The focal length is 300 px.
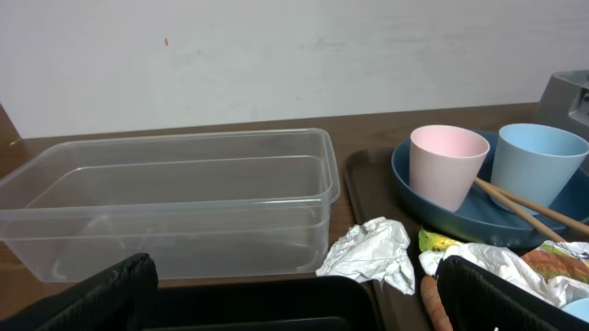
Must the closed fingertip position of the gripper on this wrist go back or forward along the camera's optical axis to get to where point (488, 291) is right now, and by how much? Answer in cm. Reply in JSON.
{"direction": "back", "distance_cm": 2.2}

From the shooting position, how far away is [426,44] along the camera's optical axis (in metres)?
0.544

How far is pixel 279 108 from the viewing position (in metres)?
0.598

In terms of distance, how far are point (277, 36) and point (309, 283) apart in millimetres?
438

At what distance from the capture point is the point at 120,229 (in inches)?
9.83

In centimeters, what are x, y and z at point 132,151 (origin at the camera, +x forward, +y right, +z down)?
(34.6, -19.2, -1.7)

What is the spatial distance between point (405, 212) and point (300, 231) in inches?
6.21

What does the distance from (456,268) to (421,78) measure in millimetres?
563

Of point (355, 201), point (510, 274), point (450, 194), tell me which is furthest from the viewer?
point (355, 201)

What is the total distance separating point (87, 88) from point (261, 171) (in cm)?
43.7

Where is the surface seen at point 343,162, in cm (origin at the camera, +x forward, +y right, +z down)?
(45.7, 7.1, -0.6)

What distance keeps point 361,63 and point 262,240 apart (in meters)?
0.418

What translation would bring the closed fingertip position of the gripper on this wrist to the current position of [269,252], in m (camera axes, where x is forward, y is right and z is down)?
(0.175, -0.024, 0.044)

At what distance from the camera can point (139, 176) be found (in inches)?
14.34

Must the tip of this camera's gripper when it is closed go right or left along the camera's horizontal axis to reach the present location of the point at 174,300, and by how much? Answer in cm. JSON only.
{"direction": "left", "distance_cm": 9.8}

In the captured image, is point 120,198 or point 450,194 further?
point 120,198

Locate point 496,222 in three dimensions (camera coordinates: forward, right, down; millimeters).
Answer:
(323, 218, 61)

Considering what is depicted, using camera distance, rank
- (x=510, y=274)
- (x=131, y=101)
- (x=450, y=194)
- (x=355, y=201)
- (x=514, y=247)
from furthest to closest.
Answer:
(x=131, y=101) > (x=355, y=201) > (x=450, y=194) > (x=514, y=247) > (x=510, y=274)

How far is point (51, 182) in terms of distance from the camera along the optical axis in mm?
325

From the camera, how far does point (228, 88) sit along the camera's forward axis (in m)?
0.575

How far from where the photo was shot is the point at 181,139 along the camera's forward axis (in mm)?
339

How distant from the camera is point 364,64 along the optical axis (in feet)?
1.831

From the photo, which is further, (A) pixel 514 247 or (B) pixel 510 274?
(A) pixel 514 247

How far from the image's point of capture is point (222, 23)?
0.515 m

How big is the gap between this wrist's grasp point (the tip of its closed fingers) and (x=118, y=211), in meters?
0.195

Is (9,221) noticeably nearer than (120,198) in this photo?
Yes

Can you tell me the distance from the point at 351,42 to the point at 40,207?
50.6cm
